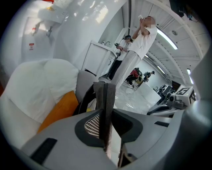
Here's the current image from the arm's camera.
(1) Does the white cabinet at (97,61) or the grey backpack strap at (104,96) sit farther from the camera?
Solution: white cabinet
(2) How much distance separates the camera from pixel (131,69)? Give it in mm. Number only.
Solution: 691
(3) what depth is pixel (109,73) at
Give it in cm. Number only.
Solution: 176.8
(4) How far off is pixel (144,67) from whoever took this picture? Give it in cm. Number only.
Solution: 436.1
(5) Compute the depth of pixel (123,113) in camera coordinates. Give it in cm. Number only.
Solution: 7.8
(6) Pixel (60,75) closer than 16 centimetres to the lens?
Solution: Nope.
